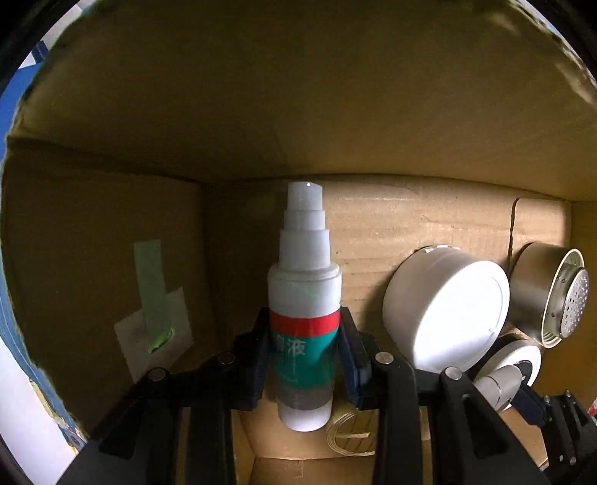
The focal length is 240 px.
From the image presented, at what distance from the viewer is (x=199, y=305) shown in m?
0.118

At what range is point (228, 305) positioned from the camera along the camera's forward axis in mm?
127

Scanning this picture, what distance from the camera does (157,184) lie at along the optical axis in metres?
0.090

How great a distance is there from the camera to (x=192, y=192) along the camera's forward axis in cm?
11.2

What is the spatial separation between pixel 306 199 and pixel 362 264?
0.181 feet

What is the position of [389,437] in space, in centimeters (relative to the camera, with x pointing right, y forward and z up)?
(2.3, 4.1, -5.0)

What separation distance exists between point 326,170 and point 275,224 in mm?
37

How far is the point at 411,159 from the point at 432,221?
0.156ft

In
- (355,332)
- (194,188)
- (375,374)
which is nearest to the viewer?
(375,374)

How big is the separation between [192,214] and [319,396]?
11.1 cm

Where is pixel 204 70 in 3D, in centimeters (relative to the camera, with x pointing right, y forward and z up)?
(-1.6, 3.0, 3.0)

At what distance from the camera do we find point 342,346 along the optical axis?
0.089 meters

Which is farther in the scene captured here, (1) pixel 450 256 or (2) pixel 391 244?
(2) pixel 391 244

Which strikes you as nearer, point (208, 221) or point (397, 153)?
point (397, 153)

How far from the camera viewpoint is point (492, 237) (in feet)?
0.376

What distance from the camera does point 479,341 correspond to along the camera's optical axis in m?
0.087

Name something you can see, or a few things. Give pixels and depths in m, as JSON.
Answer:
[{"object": "white spray bottle", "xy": [303, 310], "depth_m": 0.084}]

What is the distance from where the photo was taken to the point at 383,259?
0.120m
